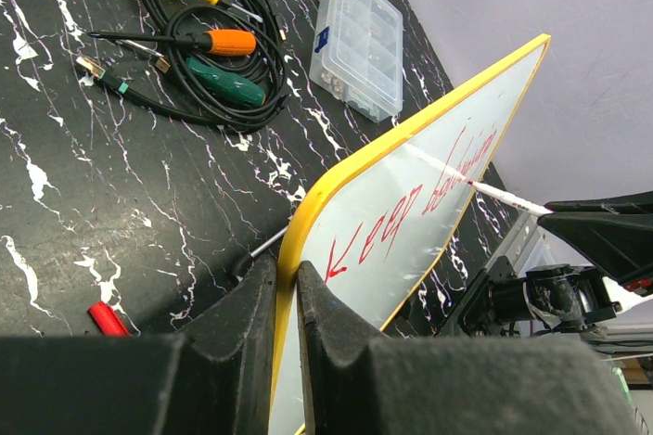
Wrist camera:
[request] Relative to where the whiteboard at 378,212 is, is the orange-handled screwdriver at 224,43 closer to the lens or farther from it?
A) closer
B) farther
[reply] B
[request] The orange-handled screwdriver at 224,43 stays put; if you carried the whiteboard at 378,212 there, would you move it right or left across the image?
A) right
B) left
[reply] B
[request] For reaching the whiteboard at 378,212, does the orange-handled screwdriver at 224,43 go up or down in the picture?
A) up
B) down
[reply] B
